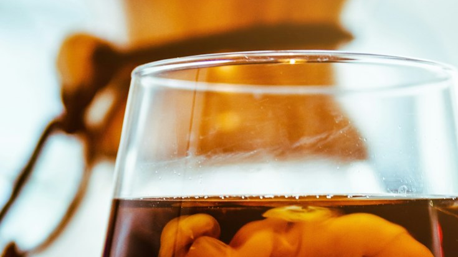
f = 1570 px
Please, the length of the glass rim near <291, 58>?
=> 67 mm
